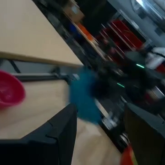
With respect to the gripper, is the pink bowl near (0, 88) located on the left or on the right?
Left, no doubt.

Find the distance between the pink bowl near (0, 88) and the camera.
The camera is 39.7 cm from the pink bowl near (0, 88).

